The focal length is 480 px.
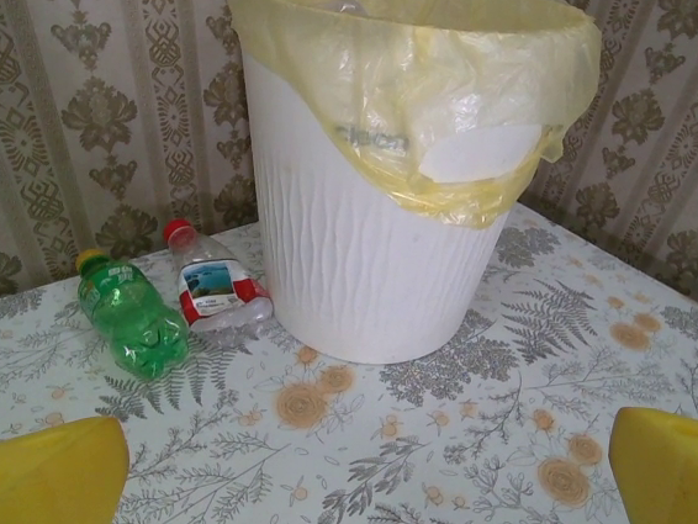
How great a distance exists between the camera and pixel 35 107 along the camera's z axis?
0.429m

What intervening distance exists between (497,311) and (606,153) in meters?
0.325

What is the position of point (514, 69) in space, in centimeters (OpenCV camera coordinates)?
(9.2, -10.7, 26.5)

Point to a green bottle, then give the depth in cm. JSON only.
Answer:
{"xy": [131, 316], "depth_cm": 39.9}

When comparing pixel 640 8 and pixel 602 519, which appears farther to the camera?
pixel 640 8

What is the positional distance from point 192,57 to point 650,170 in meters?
0.593

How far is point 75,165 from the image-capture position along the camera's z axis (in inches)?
18.75

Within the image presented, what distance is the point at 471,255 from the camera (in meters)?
0.394

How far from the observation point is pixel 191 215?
592mm

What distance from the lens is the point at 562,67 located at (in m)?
0.278

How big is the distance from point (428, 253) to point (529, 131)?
113 millimetres

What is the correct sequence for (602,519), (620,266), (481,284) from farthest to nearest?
(620,266) → (481,284) → (602,519)

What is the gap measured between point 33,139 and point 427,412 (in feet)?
1.422

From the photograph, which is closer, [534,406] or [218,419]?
[218,419]

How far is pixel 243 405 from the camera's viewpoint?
407 millimetres

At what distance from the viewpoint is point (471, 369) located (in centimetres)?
46.1

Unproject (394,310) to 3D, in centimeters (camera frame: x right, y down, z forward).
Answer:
(3.8, 4.0, 40.5)

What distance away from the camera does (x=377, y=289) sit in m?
0.387

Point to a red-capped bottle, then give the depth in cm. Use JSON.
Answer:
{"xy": [212, 290], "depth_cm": 46.0}
